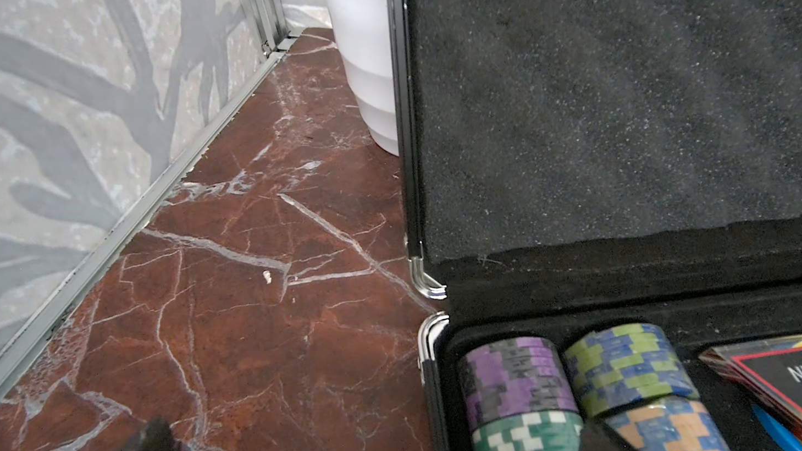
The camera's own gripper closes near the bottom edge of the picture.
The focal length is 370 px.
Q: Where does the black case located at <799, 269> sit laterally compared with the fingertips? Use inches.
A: 6.7 inches right.
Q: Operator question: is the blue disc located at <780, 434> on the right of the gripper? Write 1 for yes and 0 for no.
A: 1
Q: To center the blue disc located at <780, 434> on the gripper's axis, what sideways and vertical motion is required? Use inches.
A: Move 5.8 inches right and 1.6 inches down.
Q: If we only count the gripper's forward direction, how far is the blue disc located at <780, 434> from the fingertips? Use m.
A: Close to 0.031 meters.
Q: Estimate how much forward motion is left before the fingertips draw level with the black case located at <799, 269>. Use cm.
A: Something like 7.0 centimeters.
